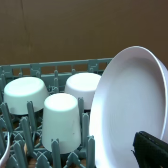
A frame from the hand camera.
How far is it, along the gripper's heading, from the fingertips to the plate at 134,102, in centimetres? 11.9 centimetres
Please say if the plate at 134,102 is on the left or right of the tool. Right
